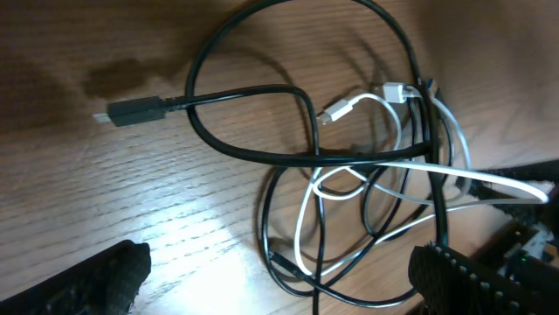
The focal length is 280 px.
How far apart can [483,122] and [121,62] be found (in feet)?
1.173

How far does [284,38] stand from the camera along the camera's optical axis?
0.169 meters

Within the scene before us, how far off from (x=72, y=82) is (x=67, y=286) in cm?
9.5

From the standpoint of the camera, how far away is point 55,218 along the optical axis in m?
0.130

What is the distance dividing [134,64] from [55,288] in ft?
0.338

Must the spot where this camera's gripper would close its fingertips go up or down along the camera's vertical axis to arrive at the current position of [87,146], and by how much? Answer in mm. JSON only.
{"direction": "up", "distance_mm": 39}

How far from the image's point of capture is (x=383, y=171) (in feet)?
0.787

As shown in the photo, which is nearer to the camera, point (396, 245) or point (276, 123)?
point (276, 123)

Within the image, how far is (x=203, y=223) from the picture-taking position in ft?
0.557

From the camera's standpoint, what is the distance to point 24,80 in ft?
0.374

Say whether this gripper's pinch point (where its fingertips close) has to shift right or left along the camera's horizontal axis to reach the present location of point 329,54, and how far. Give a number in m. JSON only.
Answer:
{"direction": "right", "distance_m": 0.033}

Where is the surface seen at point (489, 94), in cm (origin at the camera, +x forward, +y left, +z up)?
(31.2, -23.1, 7.0)

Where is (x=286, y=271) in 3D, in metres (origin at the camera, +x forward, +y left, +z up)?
(0.215, -0.003, -0.086)

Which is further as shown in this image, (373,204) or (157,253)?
(373,204)

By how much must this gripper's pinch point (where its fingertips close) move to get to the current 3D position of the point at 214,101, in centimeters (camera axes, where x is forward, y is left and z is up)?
(5.8, 3.5, 6.4)

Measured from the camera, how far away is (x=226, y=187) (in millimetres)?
172

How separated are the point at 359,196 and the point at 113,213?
178 mm

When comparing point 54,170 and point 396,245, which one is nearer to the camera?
point 54,170

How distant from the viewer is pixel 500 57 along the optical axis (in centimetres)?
30.6

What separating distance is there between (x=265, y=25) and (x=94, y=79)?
9.2cm

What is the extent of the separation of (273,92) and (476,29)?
23.1 centimetres

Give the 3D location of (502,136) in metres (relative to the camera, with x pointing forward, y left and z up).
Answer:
(0.352, -0.277, 0.026)

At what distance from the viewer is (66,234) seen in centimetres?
13.4

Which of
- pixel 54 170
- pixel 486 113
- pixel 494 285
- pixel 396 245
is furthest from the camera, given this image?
pixel 486 113

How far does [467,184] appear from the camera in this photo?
0.699 feet

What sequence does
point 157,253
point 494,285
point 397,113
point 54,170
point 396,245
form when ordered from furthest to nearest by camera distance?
point 396,245
point 397,113
point 157,253
point 54,170
point 494,285

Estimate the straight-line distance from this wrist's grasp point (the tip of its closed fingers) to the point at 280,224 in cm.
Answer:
10.7
